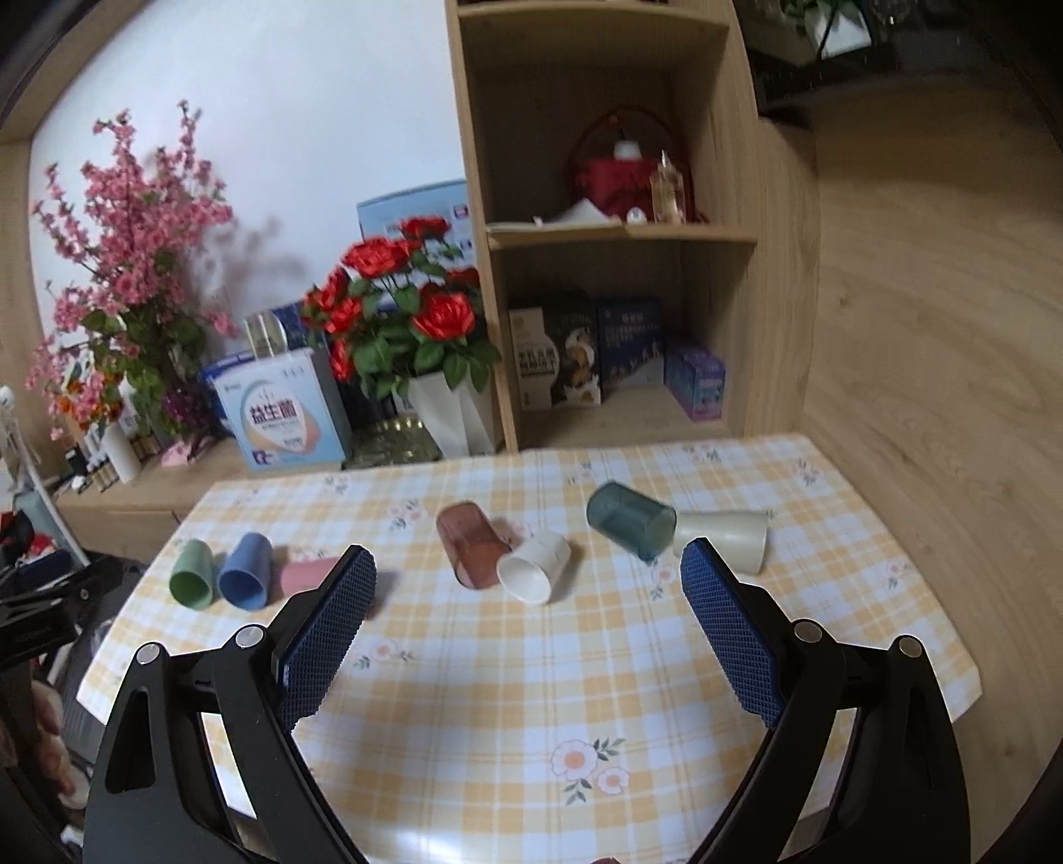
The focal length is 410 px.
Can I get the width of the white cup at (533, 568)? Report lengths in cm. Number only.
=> 6
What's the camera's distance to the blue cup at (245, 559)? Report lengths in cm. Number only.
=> 42
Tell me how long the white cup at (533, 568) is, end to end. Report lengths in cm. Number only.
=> 8
